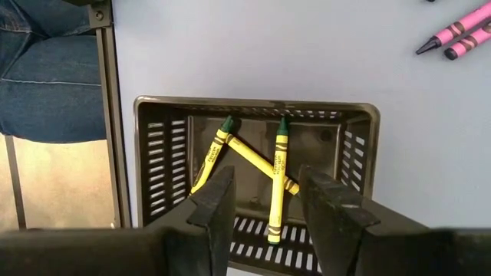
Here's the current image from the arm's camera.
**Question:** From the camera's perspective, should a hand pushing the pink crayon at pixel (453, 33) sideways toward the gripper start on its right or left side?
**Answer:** right

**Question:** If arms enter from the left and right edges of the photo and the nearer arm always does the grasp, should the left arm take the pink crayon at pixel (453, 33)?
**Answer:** no

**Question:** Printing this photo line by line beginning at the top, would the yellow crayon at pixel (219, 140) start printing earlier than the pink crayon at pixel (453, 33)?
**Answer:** no

